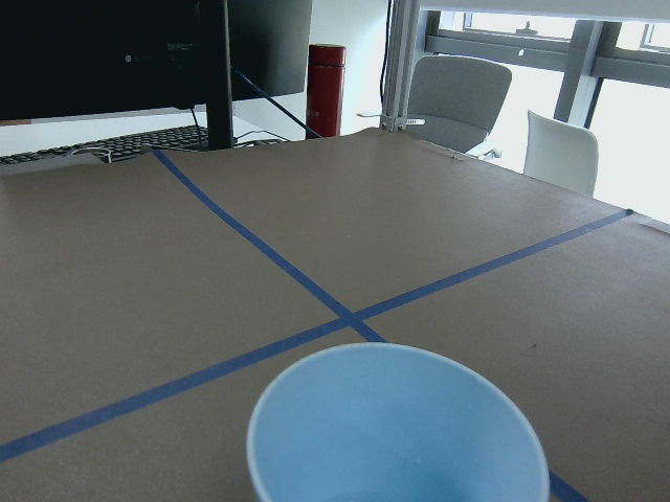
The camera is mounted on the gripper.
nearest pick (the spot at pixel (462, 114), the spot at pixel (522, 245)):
The spot at pixel (522, 245)
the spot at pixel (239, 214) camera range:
469 mm
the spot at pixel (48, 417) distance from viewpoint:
233 mm
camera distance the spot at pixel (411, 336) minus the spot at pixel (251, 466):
194 mm
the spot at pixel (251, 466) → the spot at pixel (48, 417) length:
167 mm
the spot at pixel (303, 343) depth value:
298 mm
